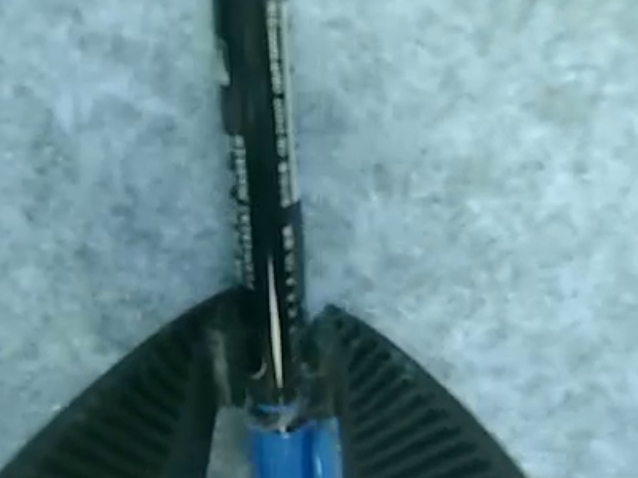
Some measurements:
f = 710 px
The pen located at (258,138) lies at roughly 3.8 inches from the camera.
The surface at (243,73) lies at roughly 3.6 inches from the camera.
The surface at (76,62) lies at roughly 3.9 inches from the camera.
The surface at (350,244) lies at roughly 4.4 inches from the camera.
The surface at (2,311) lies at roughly 4.7 inches from the camera.
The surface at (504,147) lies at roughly 4.0 inches from the camera.
